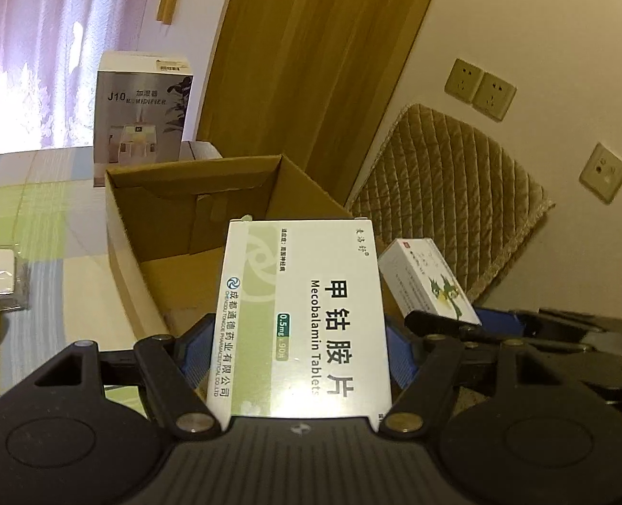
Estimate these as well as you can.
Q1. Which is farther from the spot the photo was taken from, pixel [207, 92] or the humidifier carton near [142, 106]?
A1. Pixel [207, 92] is further.

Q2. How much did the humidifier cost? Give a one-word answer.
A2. Unknown

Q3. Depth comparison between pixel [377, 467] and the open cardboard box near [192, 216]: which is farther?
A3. It would be the open cardboard box near [192, 216].

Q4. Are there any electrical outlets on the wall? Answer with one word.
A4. Yes

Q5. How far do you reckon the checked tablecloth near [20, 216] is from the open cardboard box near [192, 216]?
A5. 0.256 metres

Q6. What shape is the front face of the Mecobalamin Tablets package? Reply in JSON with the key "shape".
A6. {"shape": "rectangle"}

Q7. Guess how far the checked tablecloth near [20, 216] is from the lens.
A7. It's 0.361 metres away.

